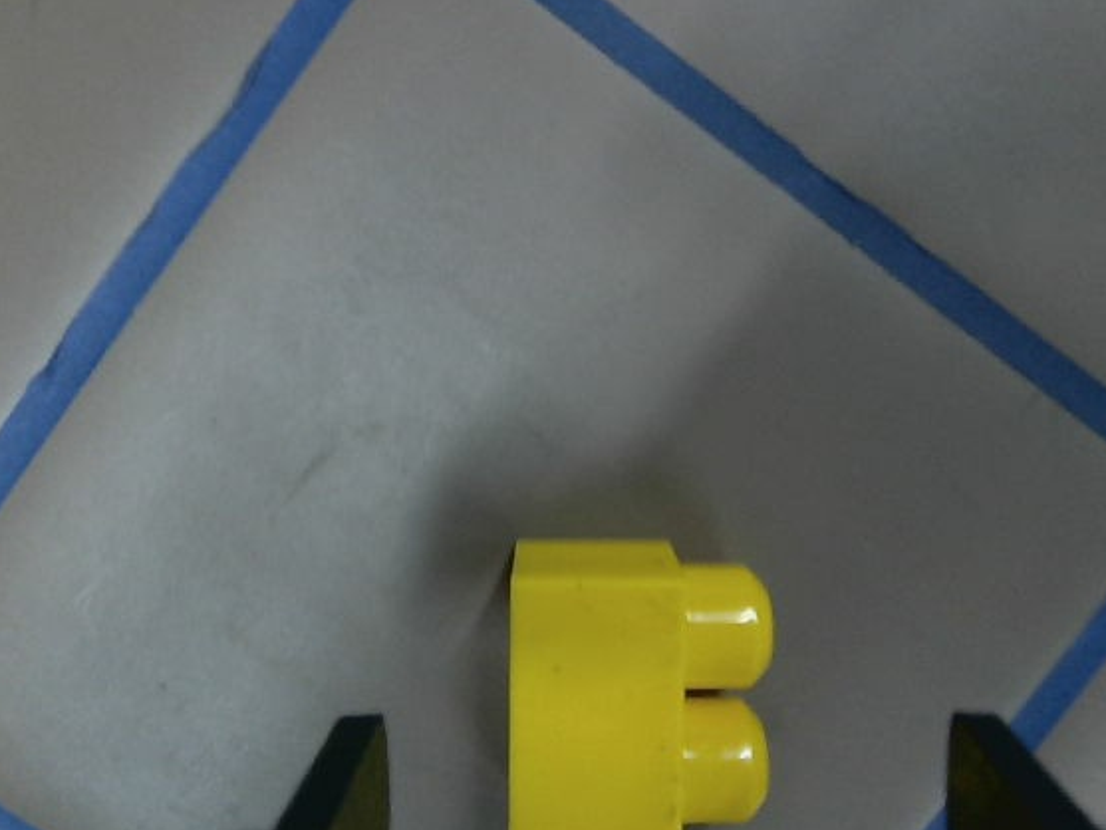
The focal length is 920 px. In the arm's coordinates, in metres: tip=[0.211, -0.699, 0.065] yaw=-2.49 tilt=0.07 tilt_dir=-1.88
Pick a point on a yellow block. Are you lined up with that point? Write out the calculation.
Yellow block: at (622, 626)
Going straight down, the gripper lands at: (656, 665)
Gap right in the picture ~ -0.007 m
Gap up in the picture ~ 0.008 m
Picture right, in the arm's axes = (cos(yaw), sin(yaw)) = (cos(-2.49), sin(-2.49)) = (-0.795, -0.606)
Picture up, in the arm's axes = (-sin(yaw), cos(yaw)) = (0.606, -0.795)
Move = gap right * picture right + gap up * picture up = -0.007 * (-0.795, -0.606) + 0.008 * (0.606, -0.795) = (0.010, -0.002) m
Target = tip + move = (0.211, -0.699) + (0.010, -0.002) = (0.221, -0.701) m
Distance to move = sqrt(0.010**2 + (-0.002)**2) = 0.010 m
Lined up (within 0.02 m)? 0.010 < 0.02, so yes
